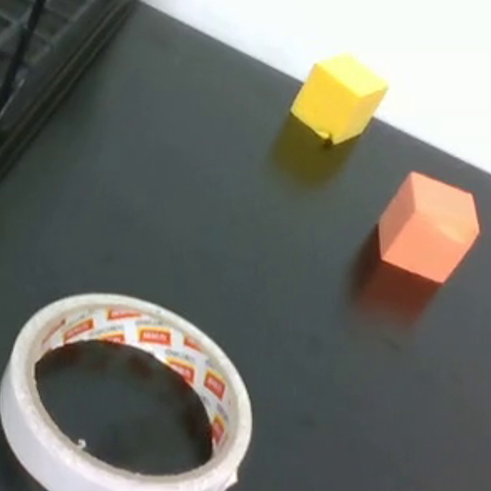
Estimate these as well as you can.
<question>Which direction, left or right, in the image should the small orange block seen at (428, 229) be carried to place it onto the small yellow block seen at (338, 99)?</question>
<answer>left</answer>
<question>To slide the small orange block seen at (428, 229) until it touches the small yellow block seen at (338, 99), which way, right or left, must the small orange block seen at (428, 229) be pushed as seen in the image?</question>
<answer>left</answer>
